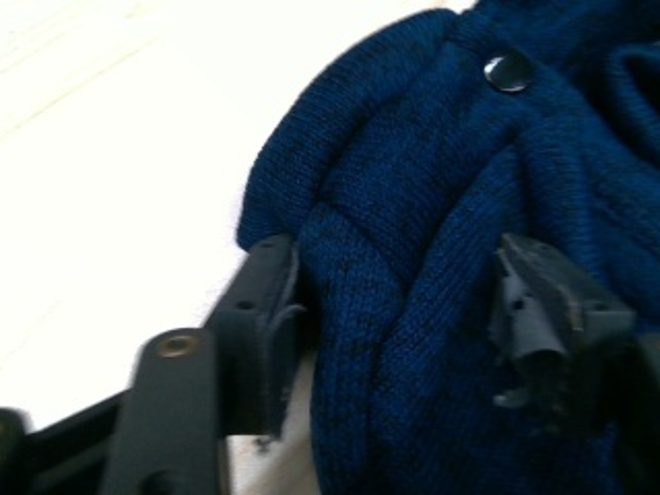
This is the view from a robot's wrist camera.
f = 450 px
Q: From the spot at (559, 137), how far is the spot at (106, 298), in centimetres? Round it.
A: 11
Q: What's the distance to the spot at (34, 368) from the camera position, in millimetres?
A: 112
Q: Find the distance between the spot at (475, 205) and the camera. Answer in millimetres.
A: 87
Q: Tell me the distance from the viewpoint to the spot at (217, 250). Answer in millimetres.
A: 121
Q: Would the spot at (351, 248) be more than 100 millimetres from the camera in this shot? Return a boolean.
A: false
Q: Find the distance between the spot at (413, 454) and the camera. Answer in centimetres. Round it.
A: 8
